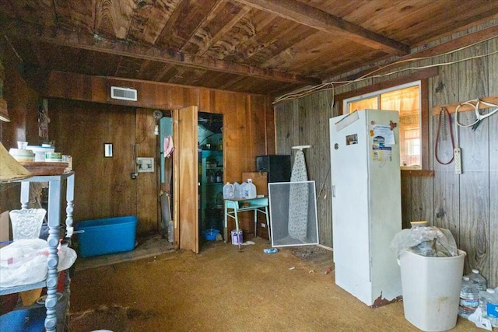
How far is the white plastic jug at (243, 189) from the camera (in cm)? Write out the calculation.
Edges: (243, 181), (244, 198)
Actual span ≈ 24.9 cm
Span in the image = √((244 − 243)² + (198 − 181)²) = 17 px
Focal length ≈ 270 px
Distance = focal length × actual span ÷ span in the image = 270 × 24.9 ÷ 17 = 395.5 cm
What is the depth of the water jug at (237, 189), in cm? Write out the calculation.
Edges: (236, 181), (237, 199)
Actual span ≈ 26.9 cm
Span in the image = √((237 − 236)² + (199 − 181)²) = 18 px
Distance = focal length × actual span ÷ span in the image = 270 × 26.9 ÷ 18 = 403.5 cm
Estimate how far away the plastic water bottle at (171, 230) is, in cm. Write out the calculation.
Edges: (170, 220), (170, 242)
Actual span ≈ 33.3 cm
Span in the image = 242 − 220 = 22 px
Distance = focal length × actual span ÷ span in the image = 270 × 33.3 ÷ 22 = 408.7 cm
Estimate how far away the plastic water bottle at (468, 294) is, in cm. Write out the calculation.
Edges: (468, 276), (465, 318)
Actual span ≈ 31.7 cm
Span in the image = √((468 − 465)² + (318 − 276)²) = 42 px
Distance = focal length × actual span ÷ span in the image = 270 × 31.7 ÷ 42 = 203.8 cm
